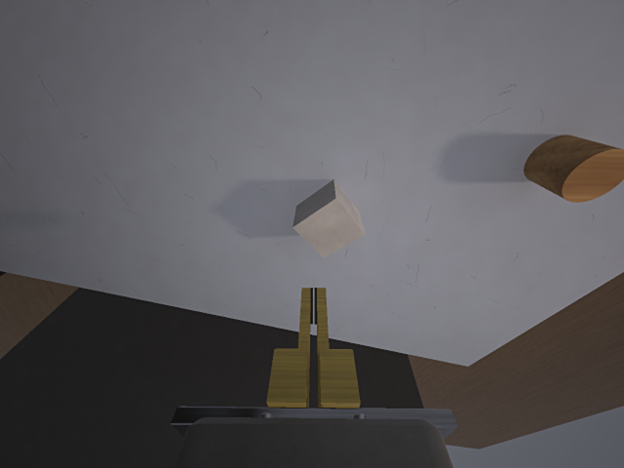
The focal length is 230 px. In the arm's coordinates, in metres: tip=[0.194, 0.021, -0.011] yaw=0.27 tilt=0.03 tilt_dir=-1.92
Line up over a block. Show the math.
Block: at (328, 219)
Where the gripper would land: (315, 233)
Offset right in the image: about 0.010 m
Offset up in the image: about 0.015 m
Image right, in the arm's axes = (cos(yaw), sin(yaw)) = (cos(0.27), sin(0.27)) = (0.964, 0.267)
Image up, in the arm's axes = (-sin(yaw), cos(yaw)) = (-0.267, 0.964)
Move = offset right * image right + offset up * image up = 0.010 * (0.964, 0.267) + 0.015 * (-0.267, 0.964) = (0.006, 0.017) m
New position = tip + move = (0.194, 0.021) + (0.006, 0.017) = (0.200, 0.038) m
Distance to move = sqrt(0.006^2 + 0.017^2) = 0.018 m
Already lined up (within 0.02 m)? 0.018 < 0.02, so yes
